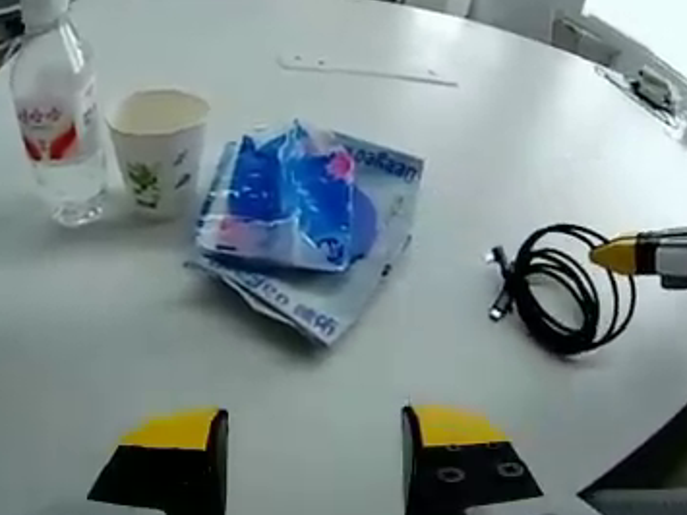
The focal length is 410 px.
Prompt: If I drag the paper cup straight toward the bottle @ x=53, y=70, which way does it move in the image, left or right?
Response: left

Prompt: Reading the photo as a north-up map, which of the bottle @ x=53, y=70 or the paper cup would you reach first when walking in from its northern edge?
Response: the bottle

Prompt: If a scanner read the photo column by column starting from the left, which would it reach first: the bottle @ x=53, y=70 or the paper cup?
Response: the bottle

Prompt: Which of the bottle @ x=53, y=70 or the paper cup has the larger y coordinate if y increases upward in the image?
Response: the bottle

